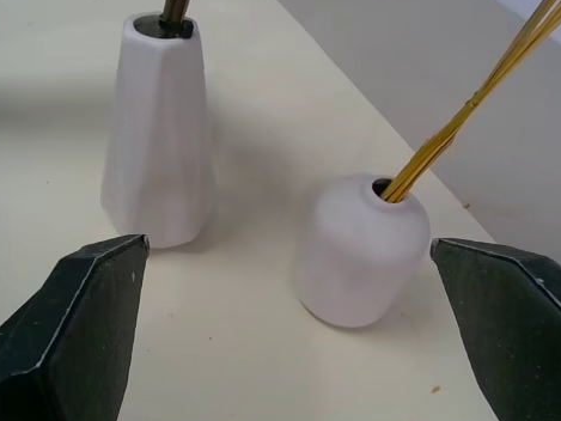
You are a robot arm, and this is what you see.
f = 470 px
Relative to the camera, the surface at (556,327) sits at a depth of 7.0 cm.
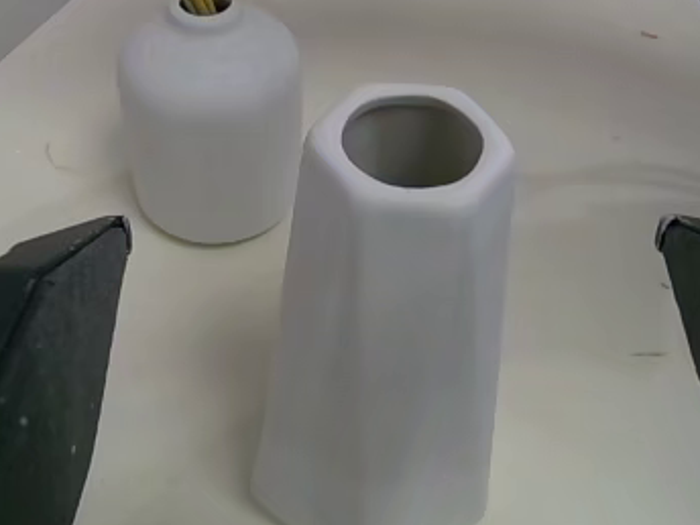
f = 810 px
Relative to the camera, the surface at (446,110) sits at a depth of 17.2 cm.
